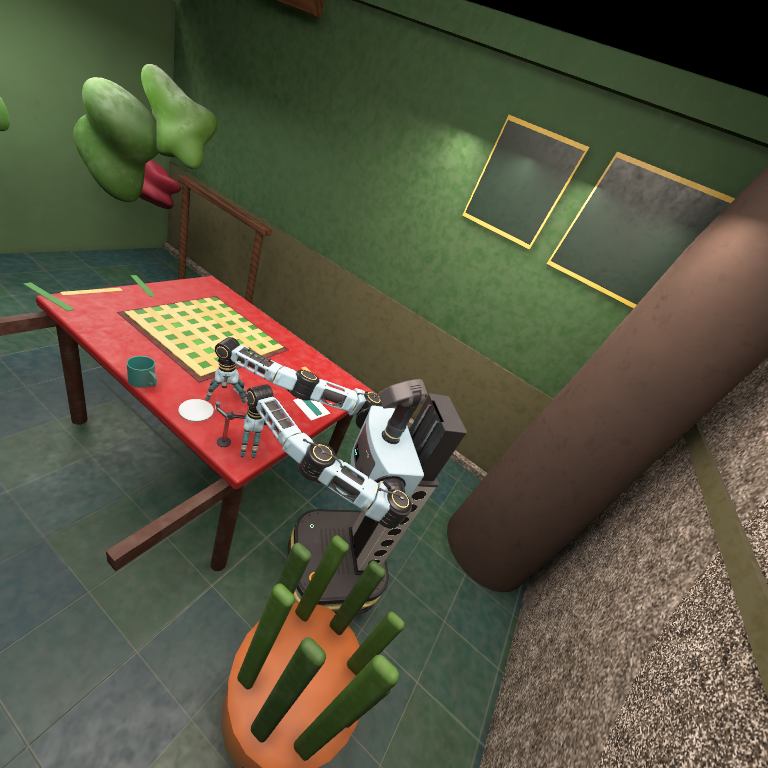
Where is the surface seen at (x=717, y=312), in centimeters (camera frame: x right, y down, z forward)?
(112.7, -24.2, 123.6)

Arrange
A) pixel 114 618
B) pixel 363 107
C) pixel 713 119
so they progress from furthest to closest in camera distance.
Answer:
pixel 363 107 → pixel 713 119 → pixel 114 618

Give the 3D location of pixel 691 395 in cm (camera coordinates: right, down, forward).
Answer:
(113.9, 4.3, 135.4)

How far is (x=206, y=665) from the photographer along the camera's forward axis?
4.664 feet

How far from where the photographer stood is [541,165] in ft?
6.555

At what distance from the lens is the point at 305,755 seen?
103.7 cm

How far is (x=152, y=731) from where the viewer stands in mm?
1241

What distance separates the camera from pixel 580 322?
2.185 m

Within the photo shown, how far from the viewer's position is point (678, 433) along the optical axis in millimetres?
1465

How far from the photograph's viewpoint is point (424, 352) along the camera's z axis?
9.108ft

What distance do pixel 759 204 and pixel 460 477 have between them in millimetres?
2148

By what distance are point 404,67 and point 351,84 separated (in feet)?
1.287

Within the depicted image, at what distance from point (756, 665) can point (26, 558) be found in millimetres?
2361

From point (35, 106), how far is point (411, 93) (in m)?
2.670

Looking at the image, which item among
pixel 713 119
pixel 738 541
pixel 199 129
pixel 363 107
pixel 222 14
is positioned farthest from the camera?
pixel 222 14

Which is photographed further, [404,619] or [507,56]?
[507,56]

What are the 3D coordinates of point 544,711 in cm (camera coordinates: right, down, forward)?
(58.6, 119.6, 133.5)

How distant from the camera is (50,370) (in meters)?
2.213

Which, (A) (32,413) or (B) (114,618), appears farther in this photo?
(A) (32,413)

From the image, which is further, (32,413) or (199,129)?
(199,129)

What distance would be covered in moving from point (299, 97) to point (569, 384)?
2.683 m

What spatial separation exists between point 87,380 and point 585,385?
278.7 centimetres

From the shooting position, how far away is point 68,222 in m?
3.128
